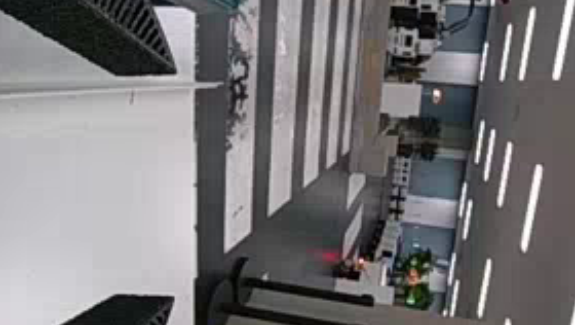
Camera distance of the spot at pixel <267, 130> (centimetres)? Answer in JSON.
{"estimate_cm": 314.2}
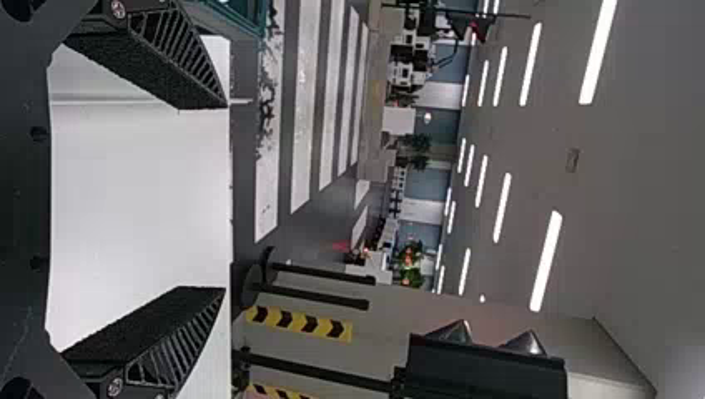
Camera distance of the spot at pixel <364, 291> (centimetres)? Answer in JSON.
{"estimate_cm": 308.1}
